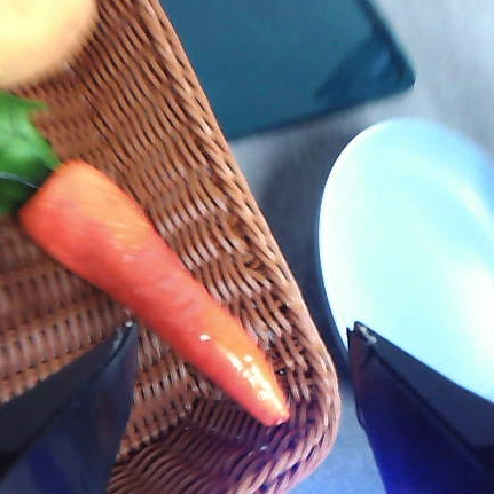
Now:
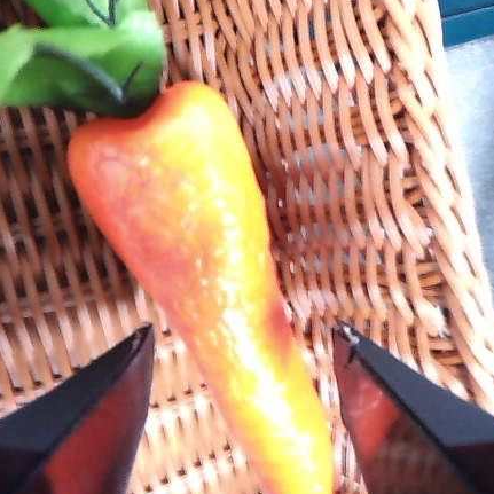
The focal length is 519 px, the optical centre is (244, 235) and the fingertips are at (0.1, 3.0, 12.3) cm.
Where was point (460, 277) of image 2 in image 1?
[250, 218]
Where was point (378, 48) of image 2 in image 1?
[179, 112]
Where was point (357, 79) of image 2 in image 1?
[172, 131]
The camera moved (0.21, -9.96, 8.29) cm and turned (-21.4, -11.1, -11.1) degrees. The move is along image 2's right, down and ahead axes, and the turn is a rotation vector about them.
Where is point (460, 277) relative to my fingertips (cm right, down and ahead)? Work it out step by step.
Same point in image 1: (250, 218)
Lens distortion: small
Corrected for the turn = (250, 218) rotated by (21.4, 11.1, 11.1) degrees = (382, 22)
Disparity in y = 22 - 277 = -255 px
Pixels from centre = 22 - 235 = -213 px
Depth = (focal length * move down - pixels from centre * move ahead) / disparity = (519 * (-9.96) - (-213) * 8.29) / (-255) = (-5169.24 - (-1765.77)) / (-255) = -3403.47 / (-255) = 13.3 cm
Right of the camera = (x - centre x) * depth / focal length = (460 - 244) * 13.3 / 519 = 5.5 cm
Down from the camera = (y - centre y) * depth / focal length = (277 - 235) * 13.3 / 519 = 1.1 cm
From the fingertips = (right, down, depth) - fingertips = (5.5, 1.1, 13.3) - (0.1, 3.0, 12.3) = (5.4, -1.9, 1.0) cm
Between the fingers? no
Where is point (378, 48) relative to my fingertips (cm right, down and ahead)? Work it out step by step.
Same point in image 1: (179, 112)
Lens distortion: small
Corrected for the turn = (179, 112) rotated by (21.4, 11.1, 11.1) degrees = (329, -126)
Disparity in y = -126 - 48 = -174 px
Pixels from centre = -126 - 235 = -361 px
Depth = (focal length * move down - pixels from centre * move ahead) / disparity = (519 * (-9.96) - (-361) * 8.29) / (-174) = (-5169.24 - (-2992.69)) / (-174) = -2176.55 / (-174) = 12.5 cm
Right of the camera = (x - centre x) * depth / focal length = (378 - 244) * 12.5 / 519 = 3.2 cm
Down from the camera = (y - centre y) * depth / focal length = (48 - 235) * 12.5 / 519 = -4.5 cm
From the fingertips = (right, down, depth) - fingertips = (3.2, -4.5, 12.5) - (0.1, 3.0, 12.3) = (3.1, -7.5, 0.2) cm
Between the fingers? no
